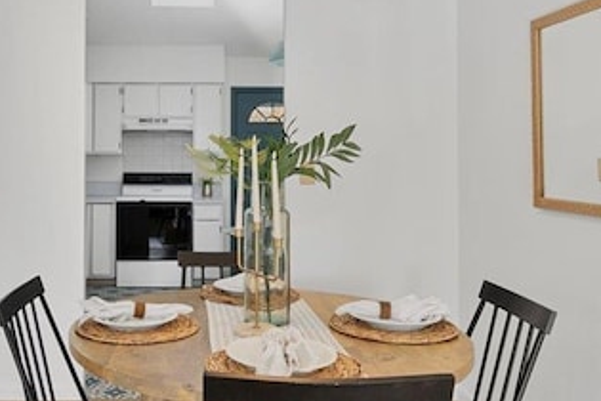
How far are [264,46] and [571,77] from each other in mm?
4200

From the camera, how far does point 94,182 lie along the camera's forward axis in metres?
6.23

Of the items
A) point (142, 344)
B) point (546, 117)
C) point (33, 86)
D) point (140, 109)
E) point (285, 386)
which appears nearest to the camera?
point (285, 386)

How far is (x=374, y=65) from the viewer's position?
3313 mm

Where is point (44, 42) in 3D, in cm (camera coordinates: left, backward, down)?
(132, -303, -81)

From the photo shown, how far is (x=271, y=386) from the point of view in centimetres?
109

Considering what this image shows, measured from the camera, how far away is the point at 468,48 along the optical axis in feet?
10.6

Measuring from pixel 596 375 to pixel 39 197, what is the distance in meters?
2.51

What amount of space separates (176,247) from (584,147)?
4.30 m

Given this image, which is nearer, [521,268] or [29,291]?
[29,291]

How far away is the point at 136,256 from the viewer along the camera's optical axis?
19.4 feet

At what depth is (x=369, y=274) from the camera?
336cm

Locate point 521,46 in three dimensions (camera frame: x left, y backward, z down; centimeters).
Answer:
(-91, -275, -65)

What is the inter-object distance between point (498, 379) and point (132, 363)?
197 centimetres

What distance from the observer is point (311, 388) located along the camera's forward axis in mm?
1106

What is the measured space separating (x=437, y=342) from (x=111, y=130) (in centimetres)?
496

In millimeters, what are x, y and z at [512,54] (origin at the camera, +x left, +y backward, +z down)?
(-894, -2826, -636)

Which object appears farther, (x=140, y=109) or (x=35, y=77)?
(x=140, y=109)

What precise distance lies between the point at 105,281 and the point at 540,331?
4.96m

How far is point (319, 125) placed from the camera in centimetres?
326

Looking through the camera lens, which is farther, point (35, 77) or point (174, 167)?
point (174, 167)

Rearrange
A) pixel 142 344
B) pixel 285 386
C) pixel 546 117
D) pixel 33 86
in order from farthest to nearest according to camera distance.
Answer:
pixel 33 86 → pixel 546 117 → pixel 142 344 → pixel 285 386

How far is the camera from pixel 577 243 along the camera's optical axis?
7.84 ft
